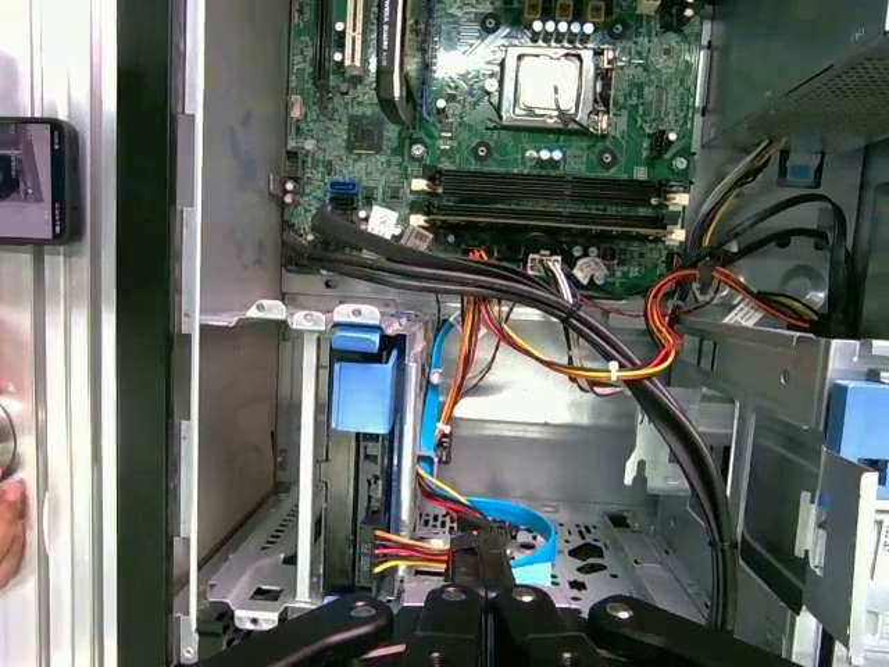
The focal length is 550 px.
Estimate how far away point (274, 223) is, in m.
0.332
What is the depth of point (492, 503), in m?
0.256
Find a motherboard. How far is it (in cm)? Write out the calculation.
Position in the image: (517, 131)
Edges: (287, 129), (691, 148)
Apparent size = sqrt((691 - 287)^2 + (148 - 129)^2) = 404 px
Real size ≈ 24.4 cm
Depth = focal length * real size / apparent size = 550 * 24.4 / 404 = 33.2 cm
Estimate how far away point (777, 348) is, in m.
0.225
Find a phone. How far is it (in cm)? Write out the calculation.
Position in the image: (38, 146)
Edges: (40, 118), (40, 243)
Apparent size = 243 - 118 = 125 px
Real size ≈ 7.9 cm
Depth = focal length * real size / apparent size = 550 * 7.9 / 125 = 34.8 cm
